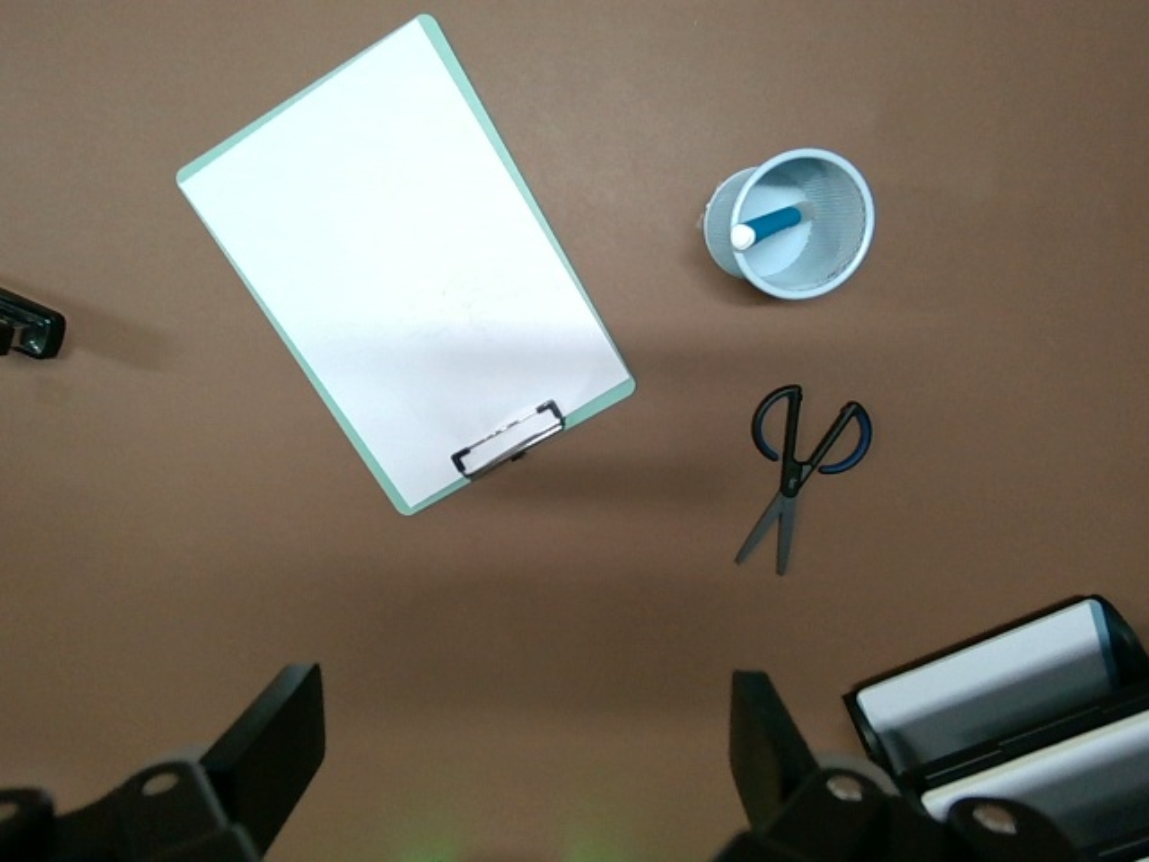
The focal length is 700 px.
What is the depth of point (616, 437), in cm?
56.3
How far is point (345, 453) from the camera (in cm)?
56.3
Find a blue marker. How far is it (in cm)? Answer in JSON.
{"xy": [751, 232], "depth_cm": 41.0}
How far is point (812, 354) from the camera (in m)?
0.55
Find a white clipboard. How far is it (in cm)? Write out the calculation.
Pixel: (372, 211)
Edges: (300, 94), (526, 446)
Size in pixels = sqrt((526 - 300)^2 + (446 - 94)^2) = 418 px
Physical size ≈ 30.4 cm
Distance = focal length * physical size / size in pixels = 700 * 30.4 / 418 = 50.9 cm
